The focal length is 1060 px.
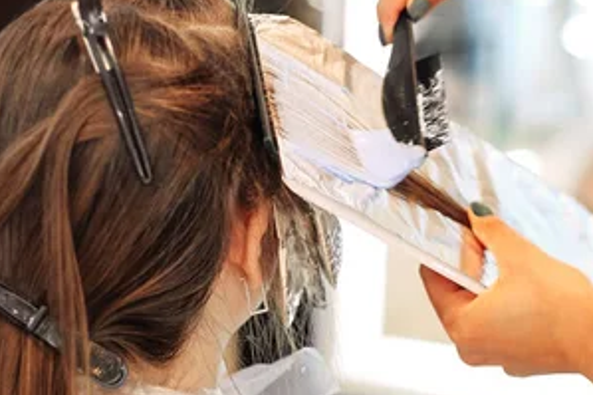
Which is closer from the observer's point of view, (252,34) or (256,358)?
(252,34)

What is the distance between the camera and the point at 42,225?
31.1 inches

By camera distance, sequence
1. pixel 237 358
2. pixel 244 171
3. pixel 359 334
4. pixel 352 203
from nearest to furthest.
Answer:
pixel 352 203
pixel 244 171
pixel 237 358
pixel 359 334

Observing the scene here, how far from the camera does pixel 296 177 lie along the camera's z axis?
695 millimetres

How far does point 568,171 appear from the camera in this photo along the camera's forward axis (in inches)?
69.8

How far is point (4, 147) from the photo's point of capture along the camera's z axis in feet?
2.72

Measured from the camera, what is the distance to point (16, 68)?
2.71 ft

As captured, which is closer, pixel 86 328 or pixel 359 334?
pixel 86 328

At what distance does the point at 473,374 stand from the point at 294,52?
1.09 metres

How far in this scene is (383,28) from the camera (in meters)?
0.79

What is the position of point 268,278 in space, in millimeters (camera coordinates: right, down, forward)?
(-25, 73, 947)

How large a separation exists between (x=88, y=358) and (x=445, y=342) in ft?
3.71

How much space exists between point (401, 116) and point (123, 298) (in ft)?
0.93

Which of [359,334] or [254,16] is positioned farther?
[359,334]

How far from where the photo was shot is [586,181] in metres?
1.77

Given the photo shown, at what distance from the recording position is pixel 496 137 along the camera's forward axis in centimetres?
180

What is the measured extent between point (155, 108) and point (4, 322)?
0.66 ft

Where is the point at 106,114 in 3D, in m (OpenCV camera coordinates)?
(-0.14, -0.06, 0.78)

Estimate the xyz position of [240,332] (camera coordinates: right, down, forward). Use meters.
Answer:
(-0.06, 0.16, 1.22)

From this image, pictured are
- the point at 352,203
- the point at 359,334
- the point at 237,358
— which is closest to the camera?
the point at 352,203

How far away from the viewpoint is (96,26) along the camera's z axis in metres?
0.77

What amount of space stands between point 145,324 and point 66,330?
101 mm

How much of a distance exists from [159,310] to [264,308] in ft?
0.63
